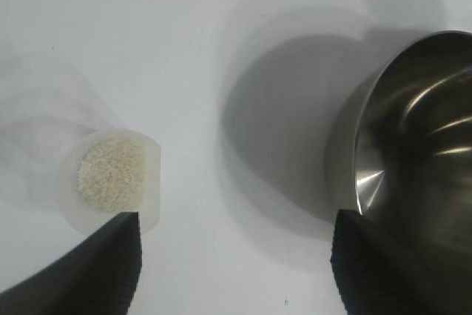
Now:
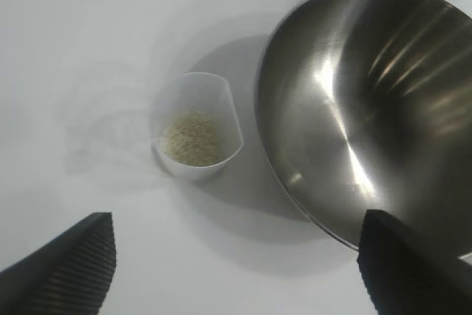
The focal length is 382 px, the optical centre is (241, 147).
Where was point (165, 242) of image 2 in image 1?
hidden
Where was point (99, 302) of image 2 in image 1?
on the gripper
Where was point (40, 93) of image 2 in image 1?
out of view
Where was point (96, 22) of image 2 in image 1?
[45, 0]
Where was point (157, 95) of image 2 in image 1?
[95, 108]
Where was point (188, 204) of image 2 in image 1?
hidden
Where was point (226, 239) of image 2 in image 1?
hidden
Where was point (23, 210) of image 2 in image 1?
out of view
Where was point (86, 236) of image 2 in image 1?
on the gripper
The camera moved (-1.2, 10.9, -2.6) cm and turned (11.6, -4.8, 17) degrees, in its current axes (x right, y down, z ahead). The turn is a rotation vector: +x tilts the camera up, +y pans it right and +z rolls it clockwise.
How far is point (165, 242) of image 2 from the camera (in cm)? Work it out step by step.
Same point in image 1: hidden, so can't triangulate
Depth ≈ 30.2 cm
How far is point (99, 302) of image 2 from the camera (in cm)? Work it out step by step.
Same point in image 1: it moves with the camera, so can't triangulate
Depth ≈ 11.2 cm
